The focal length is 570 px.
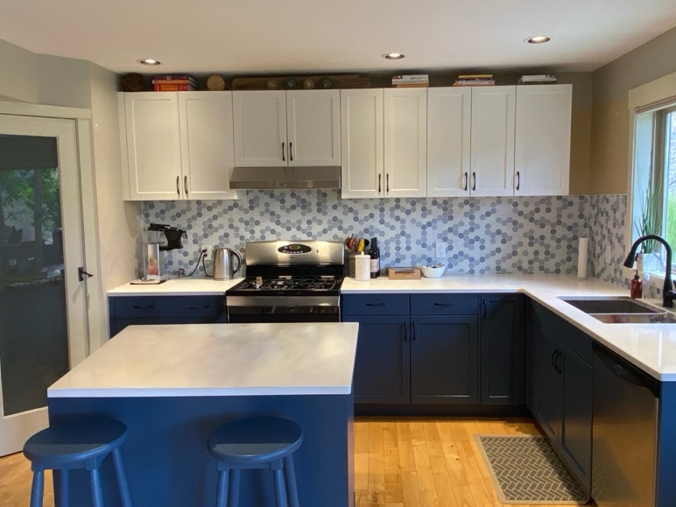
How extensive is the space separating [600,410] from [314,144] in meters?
2.33

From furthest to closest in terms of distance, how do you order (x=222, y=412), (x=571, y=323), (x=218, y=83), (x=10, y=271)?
(x=218, y=83), (x=10, y=271), (x=571, y=323), (x=222, y=412)

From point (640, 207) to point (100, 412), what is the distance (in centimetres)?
294

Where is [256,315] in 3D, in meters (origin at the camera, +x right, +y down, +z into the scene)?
(-0.50, 0.38, 3.54)

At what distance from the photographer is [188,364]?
6.78 ft

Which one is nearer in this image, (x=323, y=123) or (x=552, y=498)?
(x=552, y=498)

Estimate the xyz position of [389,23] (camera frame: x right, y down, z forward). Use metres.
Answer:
(0.25, -1.08, 2.65)

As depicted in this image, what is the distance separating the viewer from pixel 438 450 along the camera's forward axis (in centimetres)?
322

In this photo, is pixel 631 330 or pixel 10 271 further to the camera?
pixel 10 271

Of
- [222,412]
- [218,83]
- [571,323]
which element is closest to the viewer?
[222,412]

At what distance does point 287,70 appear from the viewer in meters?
3.69

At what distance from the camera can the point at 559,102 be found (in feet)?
11.9

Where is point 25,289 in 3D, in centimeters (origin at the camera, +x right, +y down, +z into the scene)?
(-175, 20, 327)

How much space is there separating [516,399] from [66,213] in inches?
115

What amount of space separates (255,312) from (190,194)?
95 centimetres

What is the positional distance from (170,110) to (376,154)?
1392mm

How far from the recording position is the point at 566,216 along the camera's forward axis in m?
3.94

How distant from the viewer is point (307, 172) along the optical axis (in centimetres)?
375

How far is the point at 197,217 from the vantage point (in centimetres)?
415

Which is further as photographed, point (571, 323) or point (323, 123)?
point (323, 123)

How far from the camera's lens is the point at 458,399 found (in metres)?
3.57

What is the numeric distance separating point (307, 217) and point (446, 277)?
1072 millimetres

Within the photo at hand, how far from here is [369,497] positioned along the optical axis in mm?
2733
